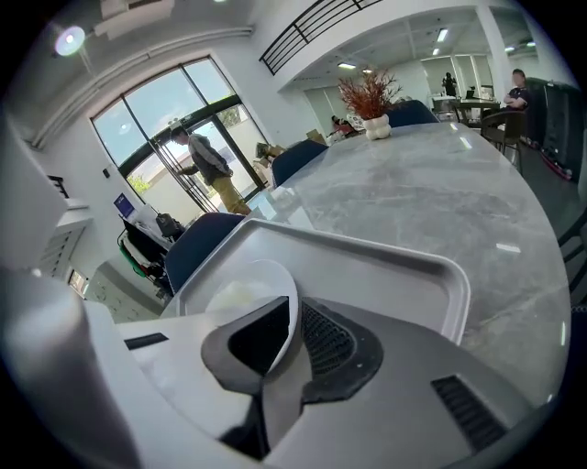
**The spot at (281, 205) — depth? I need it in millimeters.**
383 millimeters

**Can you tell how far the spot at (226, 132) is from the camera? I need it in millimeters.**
2937 millimeters

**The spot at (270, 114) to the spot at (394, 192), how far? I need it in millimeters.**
4473 millimeters

